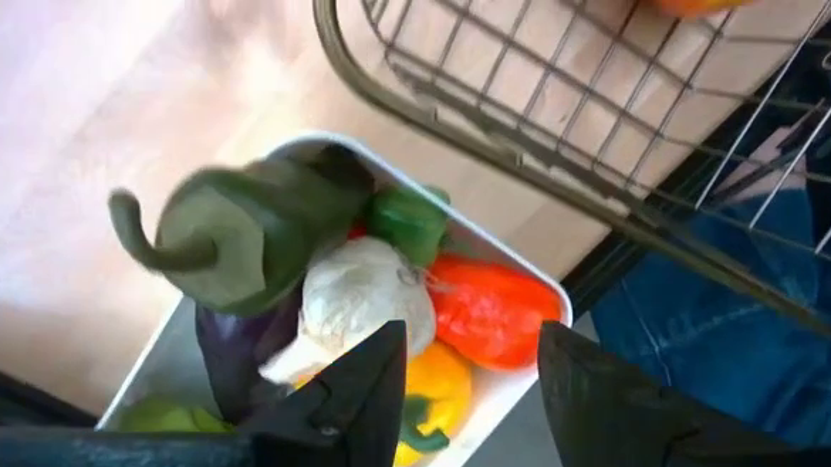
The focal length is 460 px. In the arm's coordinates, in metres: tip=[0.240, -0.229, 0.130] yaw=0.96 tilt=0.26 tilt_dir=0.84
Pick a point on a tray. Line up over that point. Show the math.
Tray: at (495, 422)
Going straight down, the gripper lands at: (405, 260)
Error right in the picture ~ 0.040 m
Error up in the picture ~ -0.080 m
Picture right, in the arm's axes = (cos(yaw), sin(yaw)) = (cos(0.96), sin(0.96)) = (0.574, 0.819)
Picture up, in the arm's axes = (-sin(yaw), cos(yaw)) = (-0.819, 0.574)
Move = error right * picture right + error up * picture up = 0.040 * (0.574, 0.819) + (-0.080) * (-0.819, 0.574) = (0.088, -0.013) m
Target = tip + move = (0.240, -0.229) + (0.088, -0.013) = (0.328, -0.242) m
Length of the move = sqrt(0.088**2 + (-0.013)**2) = 0.089 m
Already lined up (within 0.02 m)? 0.089 >= 0.02, so no
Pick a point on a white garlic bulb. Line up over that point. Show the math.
White garlic bulb: at (362, 290)
Going straight down, the gripper lands at: (405, 260)
Error right in the picture ~ -0.016 m
Error up in the picture ~ -0.005 m
Picture right, in the arm's axes = (cos(yaw), sin(yaw)) = (cos(0.96), sin(0.96)) = (0.574, 0.819)
Picture up, in the arm's axes = (-sin(yaw), cos(yaw)) = (-0.819, 0.574)
Move = error right * picture right + error up * picture up = -0.016 * (0.574, 0.819) + (-0.005) * (-0.819, 0.574) = (-0.005, -0.016) m
Target = tip + move = (0.240, -0.229) + (-0.005, -0.016) = (0.235, -0.245) m
Length of the move = sqrt((-0.005)**2 + (-0.016)**2) = 0.017 m
Already lined up (within 0.02 m)? 0.017 < 0.02, so yes
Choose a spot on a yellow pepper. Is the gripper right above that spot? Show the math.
Yellow pepper: at (433, 398)
Going straight down, the gripper lands at: (405, 260)
Error right in the picture ~ 0.015 m
Error up in the picture ~ -0.068 m
Picture right, in the arm's axes = (cos(yaw), sin(yaw)) = (cos(0.96), sin(0.96)) = (0.574, 0.819)
Picture up, in the arm's axes = (-sin(yaw), cos(yaw)) = (-0.819, 0.574)
Move = error right * picture right + error up * picture up = 0.015 * (0.574, 0.819) + (-0.068) * (-0.819, 0.574) = (0.064, -0.027) m
Target = tip + move = (0.240, -0.229) + (0.064, -0.027) = (0.304, -0.256) m
Length of the move = sqrt(0.064**2 + (-0.027)**2) = 0.069 m
Lined up (within 0.02 m)? 0.069 >= 0.02, so no
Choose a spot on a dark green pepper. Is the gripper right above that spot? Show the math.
Dark green pepper: at (249, 226)
Going straight down, the gripper lands at: (405, 260)
Error right in the picture ~ -0.044 m
Error up in the picture ~ 0.028 m
Picture right, in the arm's axes = (cos(yaw), sin(yaw)) = (cos(0.96), sin(0.96)) = (0.574, 0.819)
Picture up, in the arm's axes = (-sin(yaw), cos(yaw)) = (-0.819, 0.574)
Move = error right * picture right + error up * picture up = -0.044 * (0.574, 0.819) + 0.028 * (-0.819, 0.574) = (-0.048, -0.020) m
Target = tip + move = (0.240, -0.229) + (-0.048, -0.020) = (0.192, -0.249) m
Length of the move = sqrt((-0.048)**2 + (-0.020)**2) = 0.052 m
Lined up (within 0.02 m)? 0.052 >= 0.02, so no
